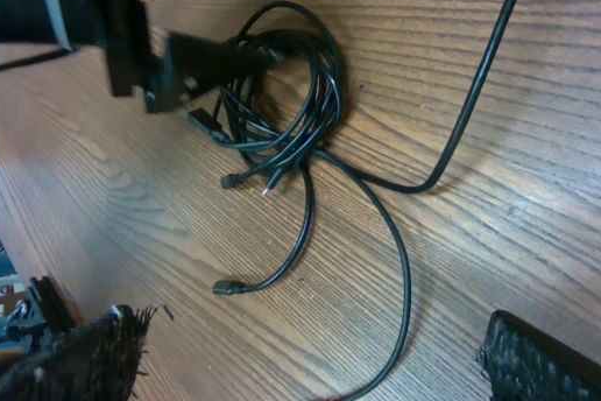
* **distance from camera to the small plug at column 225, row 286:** 31.0 cm
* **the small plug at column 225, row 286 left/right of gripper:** left
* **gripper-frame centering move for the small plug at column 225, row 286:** 7.9 cm to the left, then 13.0 cm down
